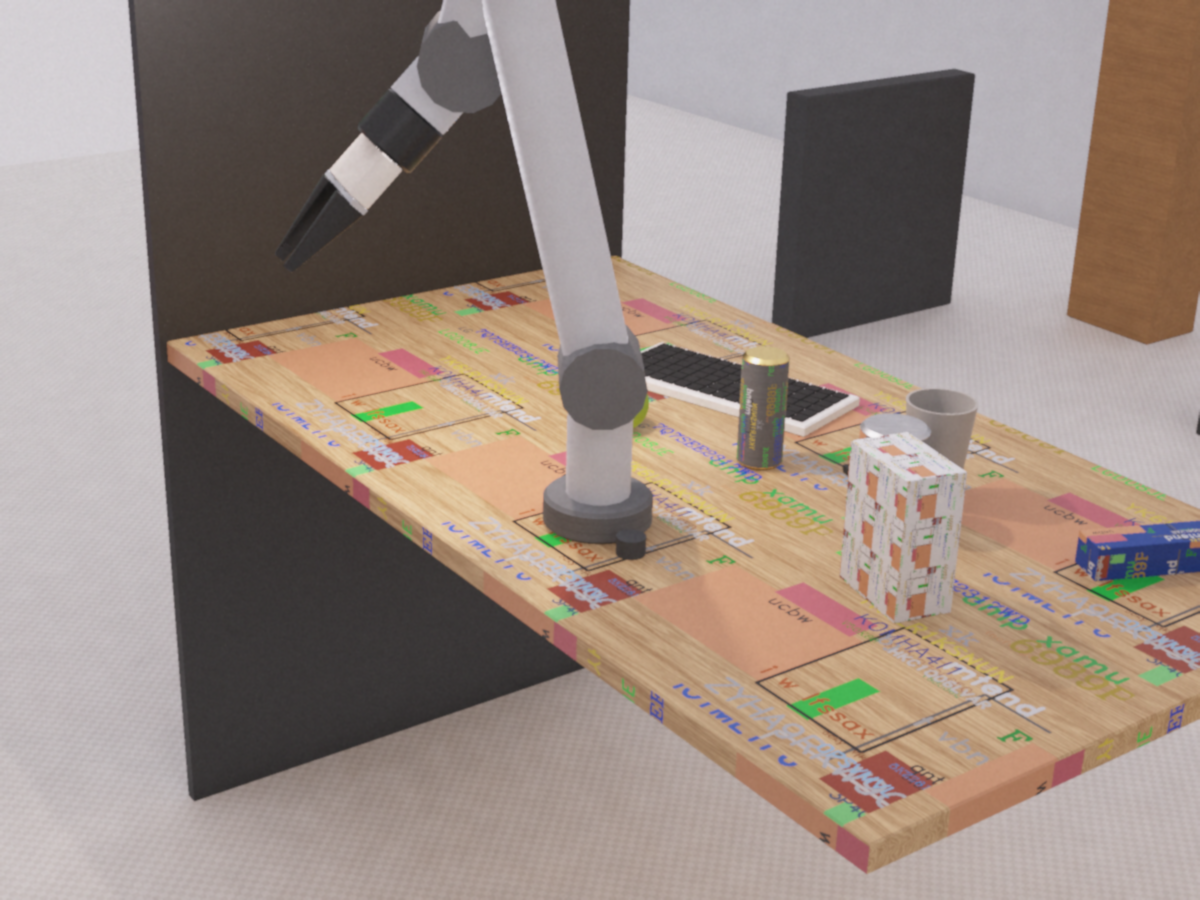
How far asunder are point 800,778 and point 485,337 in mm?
1092

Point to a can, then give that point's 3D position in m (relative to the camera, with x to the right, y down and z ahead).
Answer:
(762,408), at (0.182, -0.046, 2.023)

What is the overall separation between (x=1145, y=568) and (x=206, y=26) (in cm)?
131.4

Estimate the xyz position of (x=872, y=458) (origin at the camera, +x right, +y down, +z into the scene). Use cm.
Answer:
(26.0, 0.8, 172.7)

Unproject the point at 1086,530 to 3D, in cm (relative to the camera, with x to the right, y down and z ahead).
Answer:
(49.7, 8.2, 184.8)

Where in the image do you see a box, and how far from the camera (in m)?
(902,526), 1.693 m

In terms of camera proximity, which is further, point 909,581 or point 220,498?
point 220,498

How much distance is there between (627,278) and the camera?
2.693m

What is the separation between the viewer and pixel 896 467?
5.581ft

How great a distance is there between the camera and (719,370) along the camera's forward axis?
230.6 cm

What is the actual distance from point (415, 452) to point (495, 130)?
0.688m

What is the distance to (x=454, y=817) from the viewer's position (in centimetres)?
265.5

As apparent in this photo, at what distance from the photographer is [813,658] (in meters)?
1.667

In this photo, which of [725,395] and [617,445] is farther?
[725,395]

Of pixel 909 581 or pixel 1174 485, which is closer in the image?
pixel 909 581

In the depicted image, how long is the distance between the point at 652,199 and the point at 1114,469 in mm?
2272

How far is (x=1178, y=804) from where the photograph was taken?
8.969 ft

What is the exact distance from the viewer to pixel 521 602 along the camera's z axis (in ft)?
5.803

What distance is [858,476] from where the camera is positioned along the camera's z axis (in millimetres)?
1756
